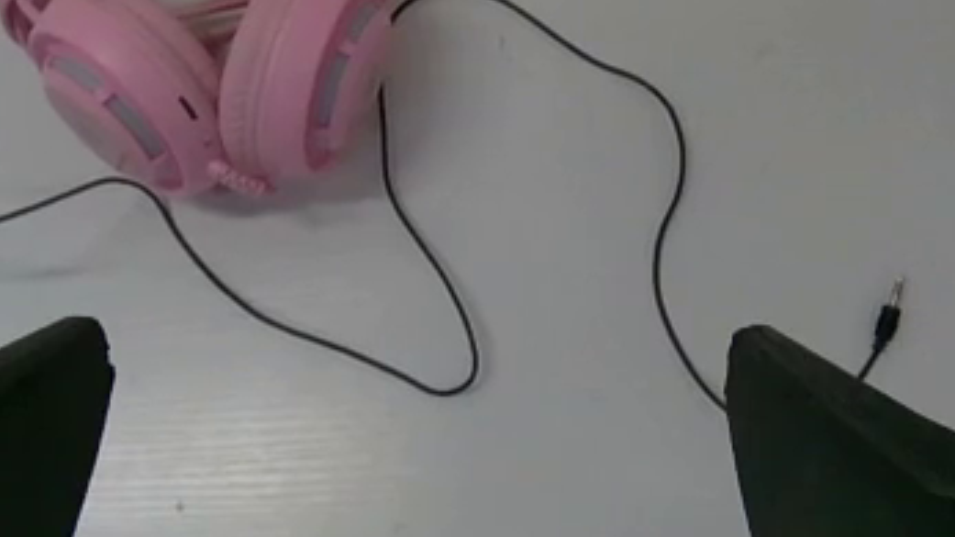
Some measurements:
Q: Please estimate the fingertips' distance from the headphones @ 254,119. Roughly is fine.
A: It's 30 centimeters.
